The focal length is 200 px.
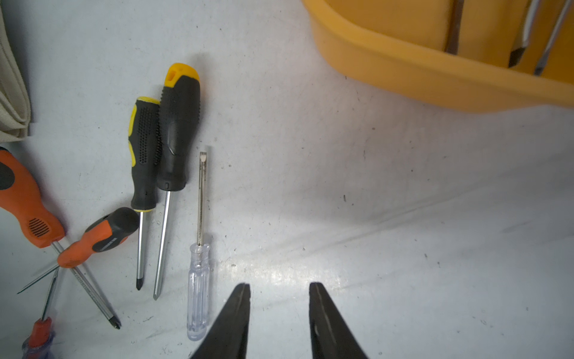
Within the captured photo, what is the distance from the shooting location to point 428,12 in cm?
12.7

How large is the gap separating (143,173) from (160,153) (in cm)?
2.0

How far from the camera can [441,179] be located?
0.442 feet

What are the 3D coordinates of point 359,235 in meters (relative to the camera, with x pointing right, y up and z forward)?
(0.059, -0.038, 0.147)

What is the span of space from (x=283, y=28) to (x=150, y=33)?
0.112 meters

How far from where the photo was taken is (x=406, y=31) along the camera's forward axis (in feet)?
0.428

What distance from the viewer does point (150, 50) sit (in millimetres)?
167

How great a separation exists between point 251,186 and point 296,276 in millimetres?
75

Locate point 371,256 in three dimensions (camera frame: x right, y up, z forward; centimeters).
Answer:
(6.7, -5.2, 14.6)

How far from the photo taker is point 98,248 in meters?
0.167

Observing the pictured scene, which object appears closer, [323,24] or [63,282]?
[323,24]

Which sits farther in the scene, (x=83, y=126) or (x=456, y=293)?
(x=83, y=126)

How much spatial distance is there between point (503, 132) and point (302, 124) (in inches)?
4.99

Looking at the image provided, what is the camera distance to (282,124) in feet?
0.497

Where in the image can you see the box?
(403, 71)

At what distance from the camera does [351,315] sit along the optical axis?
0.152m

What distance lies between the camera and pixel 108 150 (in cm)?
18.2

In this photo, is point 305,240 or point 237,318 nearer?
point 237,318
